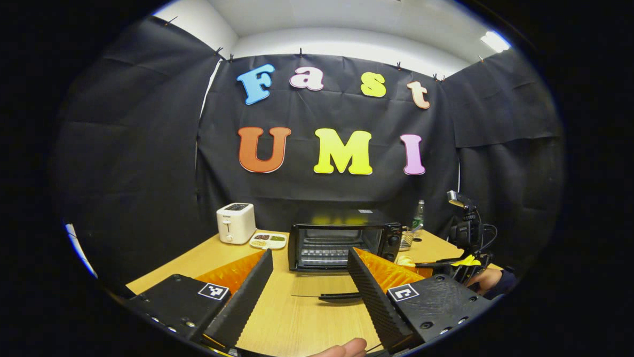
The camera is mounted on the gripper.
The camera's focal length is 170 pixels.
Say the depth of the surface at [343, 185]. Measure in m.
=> 0.919 m
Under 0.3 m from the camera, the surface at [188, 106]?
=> no
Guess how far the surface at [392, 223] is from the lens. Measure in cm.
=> 44.4 cm
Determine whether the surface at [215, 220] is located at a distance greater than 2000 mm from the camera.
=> no
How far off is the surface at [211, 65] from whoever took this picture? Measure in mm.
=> 767 mm
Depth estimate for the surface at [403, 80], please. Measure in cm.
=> 96.2 cm
